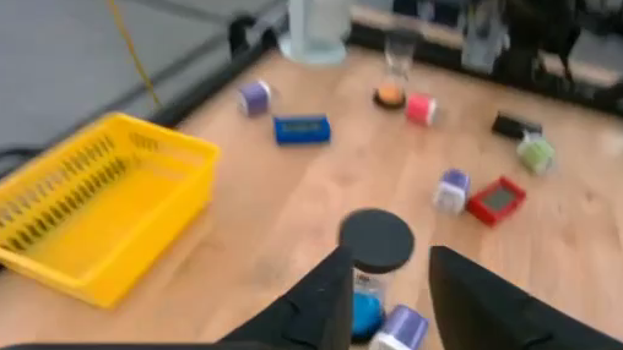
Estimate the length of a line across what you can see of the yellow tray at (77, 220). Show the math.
Real span ≈ 11.6 cm
Edges: (44, 154), (156, 255)
Span in the image = √((156 − 44)² + (255 − 154)²) = 151 px
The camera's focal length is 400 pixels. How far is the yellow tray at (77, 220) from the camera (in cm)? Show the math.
Depth = focal length × real span / span in the image = 400 × 11.6 / 151 = 30.7 cm
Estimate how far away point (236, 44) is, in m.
0.618
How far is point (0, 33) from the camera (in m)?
2.109
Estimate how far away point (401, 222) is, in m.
0.246
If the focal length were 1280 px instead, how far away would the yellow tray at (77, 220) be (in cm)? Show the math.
Depth = focal length × real span / span in the image = 1280 × 11.6 / 151 = 98.3 cm
